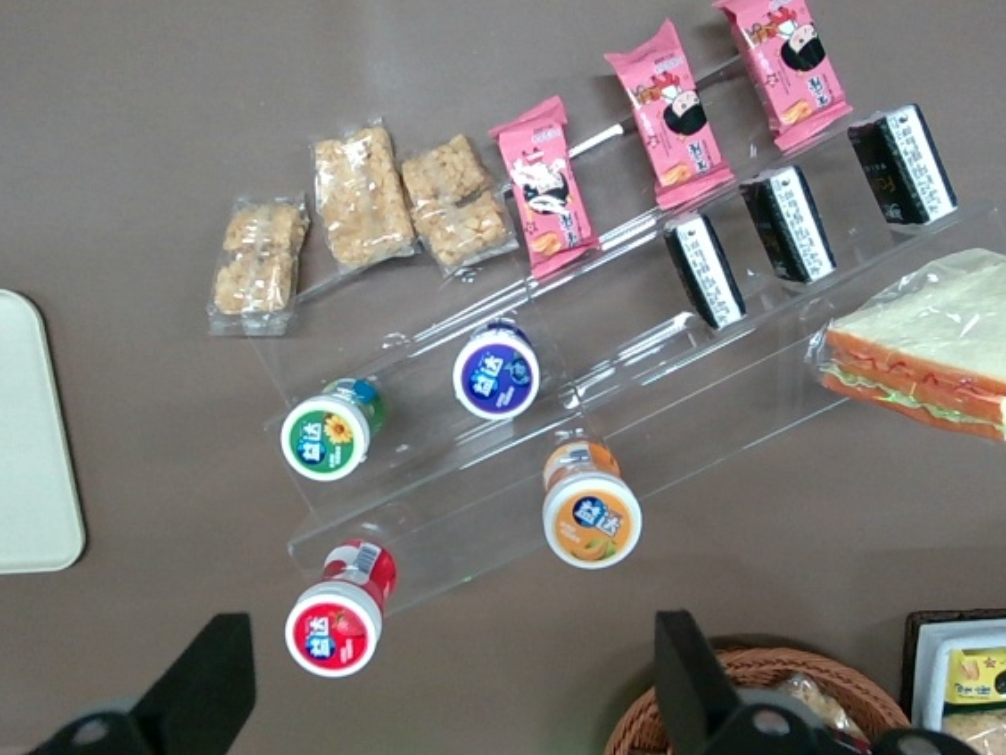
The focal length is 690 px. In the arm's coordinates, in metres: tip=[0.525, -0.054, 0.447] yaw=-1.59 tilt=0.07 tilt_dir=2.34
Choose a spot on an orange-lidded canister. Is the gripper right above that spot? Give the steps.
Orange-lidded canister: at (589, 516)
Where the gripper would land: (513, 386)
Gap right in the image ≈ 0.044 m
Gap up in the image ≈ -0.064 m
Image right, in the arm's axes = (cos(yaw), sin(yaw)) = (cos(-1.59), sin(-1.59)) = (-0.019, -1.000)
Image up, in the arm's axes = (-sin(yaw), cos(yaw)) = (1.000, -0.019)
Move = gap right × image right + gap up × image up = 0.044 × (-0.019, -1.000) + (-0.064) × (1.000, -0.019) = (-0.065, -0.043) m
Goal = tip + move = (0.525, -0.054) + (-0.065, -0.043) = (0.460, -0.097) m
Length of the move = √((-0.065)² + (-0.043)²) = 0.078 m
Lined up (within 0.02 m)? 0.078 ≥ 0.02, so no
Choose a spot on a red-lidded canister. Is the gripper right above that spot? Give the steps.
Red-lidded canister: at (338, 629)
Where the gripper would land: (513, 386)
Gap right in the image ≈ -0.103 m
Gap up in the image ≈ -0.133 m
Image right, in the arm's axes = (cos(yaw), sin(yaw)) = (cos(-1.59), sin(-1.59)) = (-0.019, -1.000)
Image up, in the arm's axes = (-sin(yaw), cos(yaw)) = (1.000, -0.019)
Move = gap right × image right + gap up × image up = -0.103 × (-0.019, -1.000) + (-0.133) × (1.000, -0.019) = (-0.131, 0.106) m
Goal = tip + move = (0.525, -0.054) + (-0.131, 0.106) = (0.394, 0.052) m
Length of the move = √((-0.131)² + 0.106²) = 0.169 m
Lined up (within 0.02 m)? 0.169 ≥ 0.02, so no
